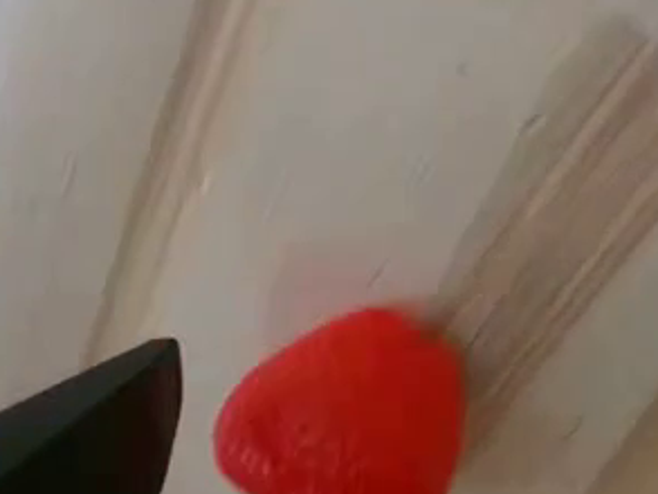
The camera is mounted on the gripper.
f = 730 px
Prompt: Report the point-to-point distance between the point at 77,326 and the point at 394,171. (in centimetres)
Response: Going straight from the point at 77,326 to the point at 394,171 covers 7 centimetres.

Prompt: Camera-to-point at 528,412 range (centimetres)?
Response: The point at 528,412 appears at a camera distance of 13 centimetres.

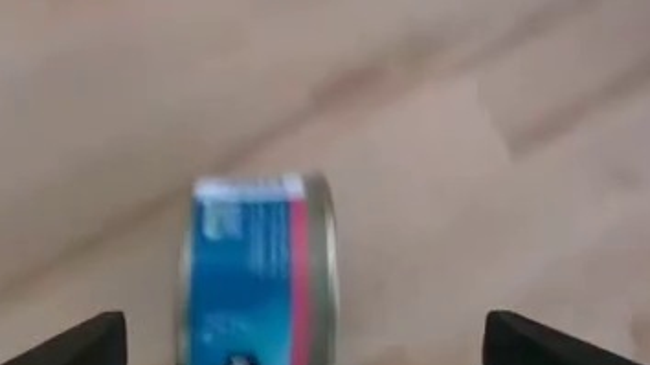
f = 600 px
Prompt: Report the point-to-point distance between the point at 511,158 and the point at 627,327. (in centimetres)
Response: Going straight from the point at 511,158 to the point at 627,327 covers 9 centimetres.

Prompt: Camera-to-point at 511,158 range (centimetres)?
Response: The point at 511,158 appears at a camera distance of 26 centimetres.

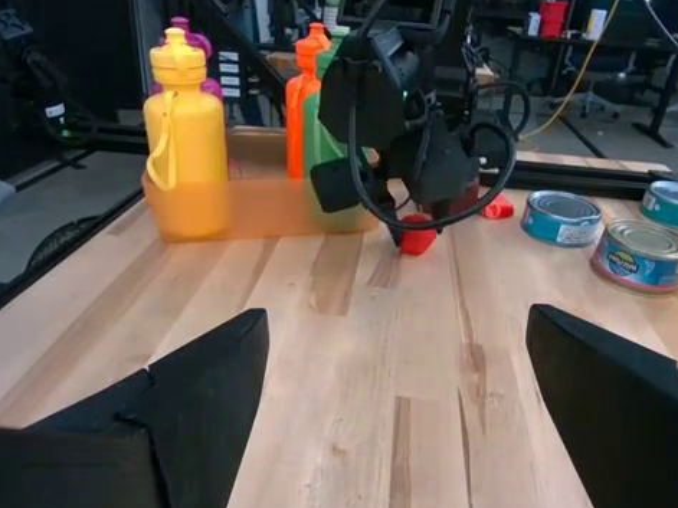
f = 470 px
Prompt: Report the point-to-point distance between the point at 55,190 and the point at 526,423. (in centimetres)
Response: Going straight from the point at 55,190 to the point at 526,423 covers 300 centimetres.

Prompt: Camera-to-point at 146,308 range (centimetres)?
Response: The point at 146,308 appears at a camera distance of 39 centimetres.

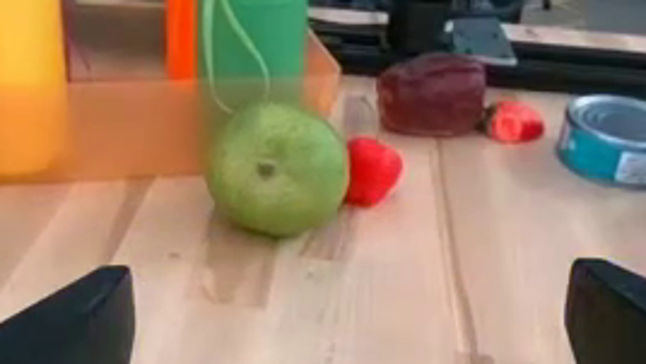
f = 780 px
Prompt: Report the point-to-point distance between the point at 611,227 and the point at 437,34. (in centimetres)
Response: Going straight from the point at 611,227 to the point at 437,34 covers 25 centimetres.

Prompt: Camera-to-point at 285,133 range (centimetres)?
Response: The point at 285,133 appears at a camera distance of 42 centimetres.

